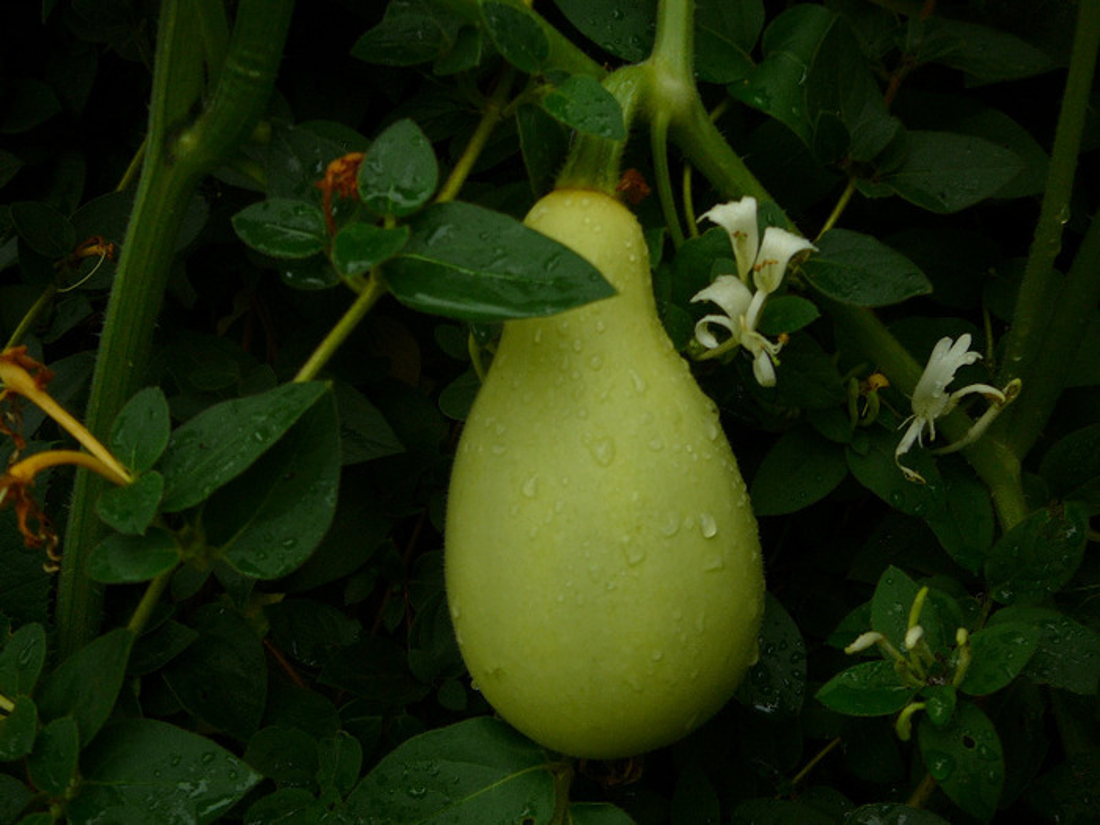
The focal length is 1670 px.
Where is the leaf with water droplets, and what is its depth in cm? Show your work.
Position in the image: (157, 777)
Edge pixels: (82, 778), (258, 775)
Span in pixels = sqrt((258 - 82)^2 + (778 - 775)^2) = 176 px
Physical span ≈ 4.8 cm
Depth = focal length * physical span / span in pixels = 1670 * 4.8 / 176 = 45.5 cm
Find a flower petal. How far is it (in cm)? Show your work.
Position in the image: (739, 230)
Edge pixels: (731, 201), (747, 282)
Span in pixels = sqrt((747 - 731)^2 + (282 - 201)^2) = 83 px
Physical span ≈ 2.3 cm
Depth = focal length * physical span / span in pixels = 1670 * 2.3 / 83 = 46.3 cm
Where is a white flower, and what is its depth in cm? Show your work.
Position in the image: (737, 288)
Edge pixels: (753, 198), (756, 379)
Span in pixels = sqrt((756 - 753)^2 + (379 - 198)^2) = 181 px
Physical span ≈ 5.0 cm
Depth = focal length * physical span / span in pixels = 1670 * 5.0 / 181 = 46.1 cm
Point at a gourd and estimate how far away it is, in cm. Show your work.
Position in the image: (601, 519)
Edge pixels: (582, 194), (615, 755)
Span in pixels = sqrt((615 - 582)^2 + (755 - 194)^2) = 562 px
Physical span ≈ 15.3 cm
Depth = focal length * physical span / span in pixels = 1670 * 15.3 / 562 = 45.5 cm
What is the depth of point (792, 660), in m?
0.517
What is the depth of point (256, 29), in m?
0.466
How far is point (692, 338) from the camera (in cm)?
49.1
